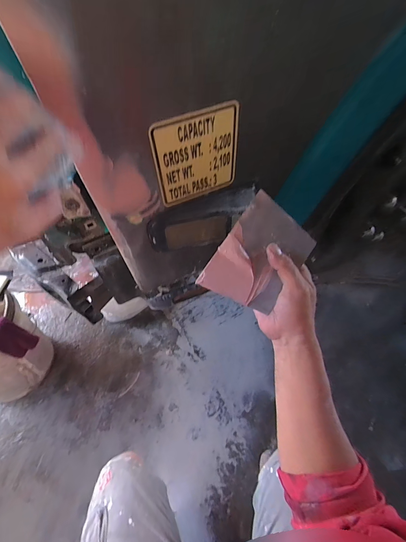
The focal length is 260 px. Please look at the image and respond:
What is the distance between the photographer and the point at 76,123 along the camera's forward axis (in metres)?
0.277

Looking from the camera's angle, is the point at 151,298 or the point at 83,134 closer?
the point at 83,134

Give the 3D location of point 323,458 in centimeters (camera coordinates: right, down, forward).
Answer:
(14.2, 22.0, 30.7)

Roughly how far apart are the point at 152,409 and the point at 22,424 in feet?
1.434

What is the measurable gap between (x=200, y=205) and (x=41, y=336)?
88.0 centimetres

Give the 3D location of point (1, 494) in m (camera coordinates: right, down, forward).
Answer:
(-0.594, 0.659, 0.771)

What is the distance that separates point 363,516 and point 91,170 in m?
0.498

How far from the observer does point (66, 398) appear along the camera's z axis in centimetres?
91.2

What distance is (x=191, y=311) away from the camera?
3.601 ft

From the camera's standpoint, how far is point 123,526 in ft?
1.668

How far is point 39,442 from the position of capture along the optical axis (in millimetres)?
841

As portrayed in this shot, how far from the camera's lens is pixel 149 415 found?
0.870 meters

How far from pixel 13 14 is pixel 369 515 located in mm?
574

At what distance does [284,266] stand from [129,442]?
0.816m

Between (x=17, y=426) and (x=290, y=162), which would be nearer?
(x=290, y=162)

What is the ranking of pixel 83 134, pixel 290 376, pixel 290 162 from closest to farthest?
pixel 83 134
pixel 290 376
pixel 290 162

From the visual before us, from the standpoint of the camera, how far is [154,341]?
3.357 feet

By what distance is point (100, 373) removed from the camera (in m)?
0.953

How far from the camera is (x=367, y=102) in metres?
0.551

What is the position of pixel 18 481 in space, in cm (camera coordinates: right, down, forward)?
(-55.5, 63.2, 78.6)

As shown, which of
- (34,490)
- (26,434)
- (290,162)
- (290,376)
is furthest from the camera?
(26,434)

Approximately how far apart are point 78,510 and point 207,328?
659 millimetres

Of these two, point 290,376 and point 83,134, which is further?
point 290,376
